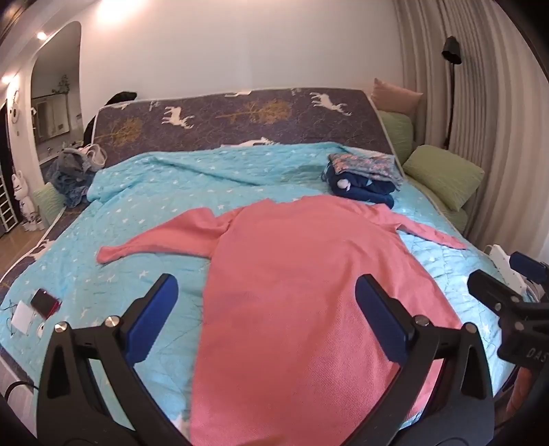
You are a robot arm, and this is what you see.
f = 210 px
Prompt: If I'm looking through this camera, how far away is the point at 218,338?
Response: It's roughly 22.3 centimeters from the lens.

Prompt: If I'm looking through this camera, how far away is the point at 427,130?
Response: It's roughly 110.7 centimeters from the lens.

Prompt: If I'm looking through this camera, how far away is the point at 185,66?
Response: It's roughly 113.3 centimeters from the lens.

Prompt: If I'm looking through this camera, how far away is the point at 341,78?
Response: It's roughly 122.1 centimeters from the lens.

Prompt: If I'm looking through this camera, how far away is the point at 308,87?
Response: It's roughly 121.9 centimeters from the lens.

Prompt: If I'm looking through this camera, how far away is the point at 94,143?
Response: It's roughly 103.3 centimeters from the lens.

